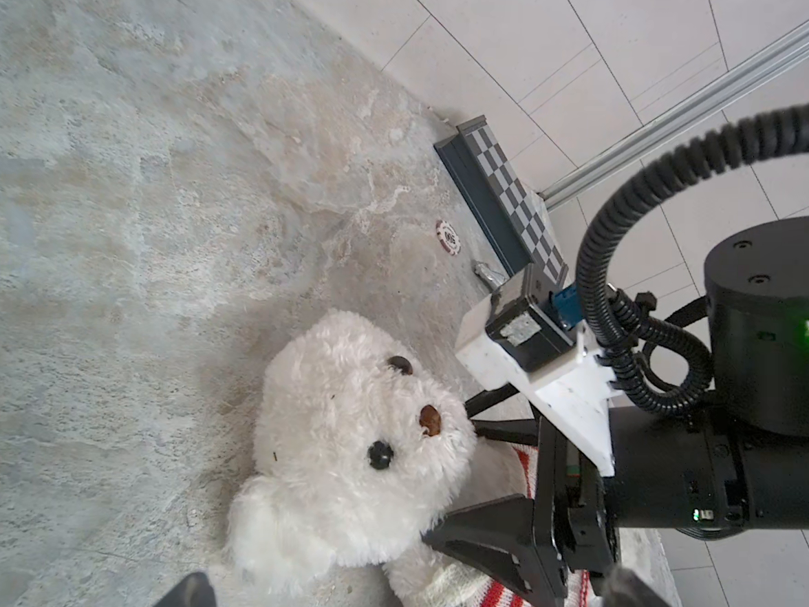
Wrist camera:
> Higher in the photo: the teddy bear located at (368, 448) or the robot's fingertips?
the teddy bear located at (368, 448)
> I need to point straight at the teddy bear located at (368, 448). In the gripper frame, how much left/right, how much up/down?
17mm to the left, 58mm down
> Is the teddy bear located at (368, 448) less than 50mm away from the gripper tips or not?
no
